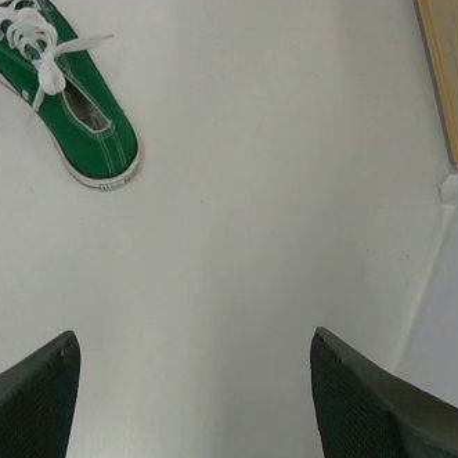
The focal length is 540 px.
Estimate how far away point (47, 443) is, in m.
0.12
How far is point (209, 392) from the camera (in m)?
0.42
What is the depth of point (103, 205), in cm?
47.6
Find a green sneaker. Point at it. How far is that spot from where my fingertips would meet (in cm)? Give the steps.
Where the fingertips would meet: pixel (191, 341), depth ≈ 14.9 cm
Green sneaker: pixel (28, 43), depth ≈ 44.7 cm
Forward = object depth - fingertip depth = 44.7 - 14.9 = 29.8 cm
Right of the fingertips ≈ -13.9 cm
Down from the fingertips ≈ -20.9 cm
Distance = √(forward² + right² + down²) = √(29.8² + (-13.9)² + (-20.9)²) = 39.0 cm
